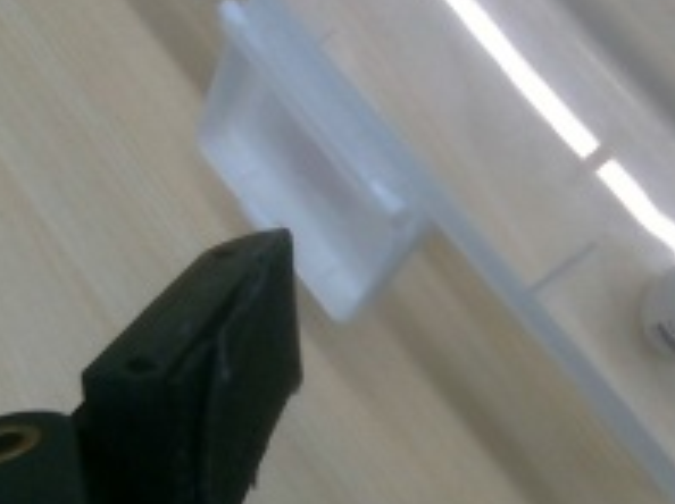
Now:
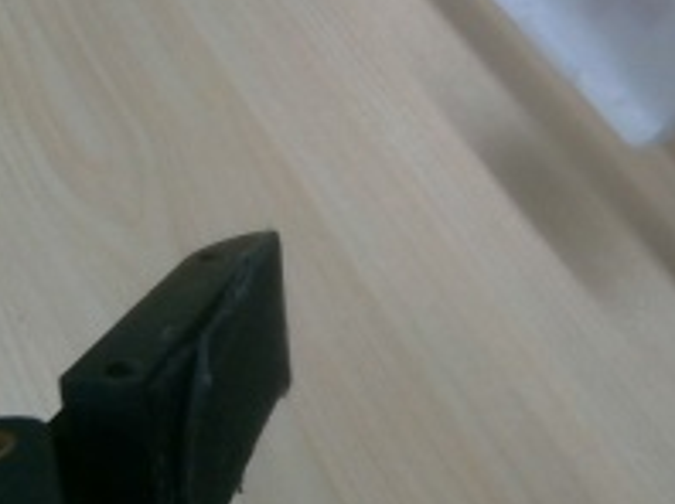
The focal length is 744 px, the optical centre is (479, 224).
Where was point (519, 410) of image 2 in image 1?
[297, 491]
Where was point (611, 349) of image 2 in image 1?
[374, 434]
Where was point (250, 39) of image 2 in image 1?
[44, 153]
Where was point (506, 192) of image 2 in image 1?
hidden
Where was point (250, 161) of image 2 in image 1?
[53, 277]
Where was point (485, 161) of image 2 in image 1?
hidden
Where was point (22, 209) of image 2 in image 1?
out of view
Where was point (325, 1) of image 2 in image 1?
[112, 111]
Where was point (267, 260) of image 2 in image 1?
on the gripper
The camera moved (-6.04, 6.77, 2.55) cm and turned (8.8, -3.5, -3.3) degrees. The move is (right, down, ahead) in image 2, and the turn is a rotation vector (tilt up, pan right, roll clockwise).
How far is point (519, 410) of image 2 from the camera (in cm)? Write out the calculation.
Match in image 1: (297, 491)
Lens distortion: small
Corrected for the turn = (297, 491) rotated by (-8.8, 3.5, 3.3) degrees = (314, 613)
Shift in x = 314 - 519 = -205 px
Pixels from centre = 314 - 479 = -165 px
Depth = (focal length * move right - pixels from centre * move ahead) / shift = (744 * (-6.04) - (-165) * 2.55) / (-205) = (-4493.76 - (-420.75)) / (-205) = -4073.01 / (-205) = 19.9 cm
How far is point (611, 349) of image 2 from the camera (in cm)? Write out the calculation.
Match in image 1: (374, 434)
Lens distortion: small
Corrected for the turn = (374, 434) rotated by (-8.8, 3.5, 3.3) degrees = (400, 556)
Shift in x = 400 - 611 = -211 px
Pixels from centre = 400 - 479 = -79 px
Depth = (focal length * move right - pixels from centre * move ahead) / shift = (744 * (-6.04) - (-79) * 2.55) / (-211) = (-4493.76 - (-201.45)) / (-211) = -4292.31 / (-211) = 20.3 cm
